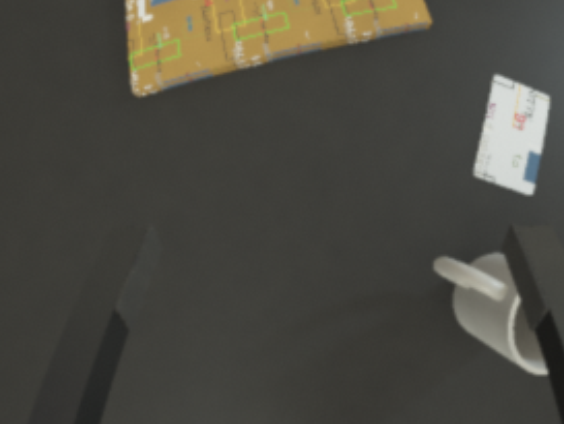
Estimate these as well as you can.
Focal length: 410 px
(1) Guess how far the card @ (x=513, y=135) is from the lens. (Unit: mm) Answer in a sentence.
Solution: It's about 274 millimetres away.
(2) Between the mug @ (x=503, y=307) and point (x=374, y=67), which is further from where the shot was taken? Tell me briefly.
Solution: Farther: point (x=374, y=67)
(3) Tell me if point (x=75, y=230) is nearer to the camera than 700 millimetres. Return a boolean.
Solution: True
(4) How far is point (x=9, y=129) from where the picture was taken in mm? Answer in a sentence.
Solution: It's 314 millimetres away.
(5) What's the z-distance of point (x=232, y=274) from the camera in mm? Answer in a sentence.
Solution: It's roughly 291 millimetres from the lens.
